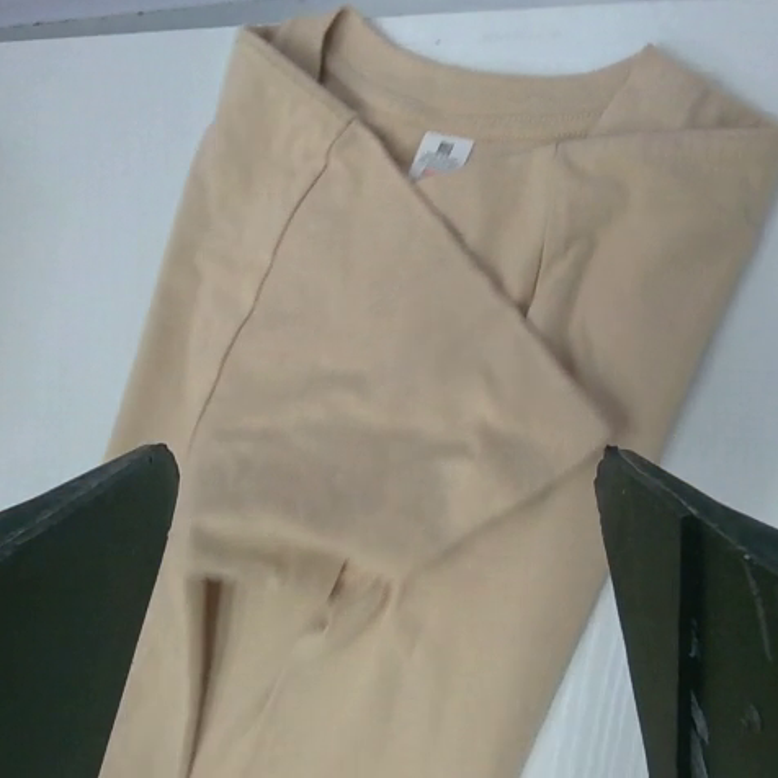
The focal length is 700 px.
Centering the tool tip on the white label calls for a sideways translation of 0.023m right.
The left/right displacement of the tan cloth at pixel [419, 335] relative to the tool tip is 0.012m right.
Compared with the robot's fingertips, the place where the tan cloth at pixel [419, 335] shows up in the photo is higher.
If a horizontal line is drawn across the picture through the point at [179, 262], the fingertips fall below it.
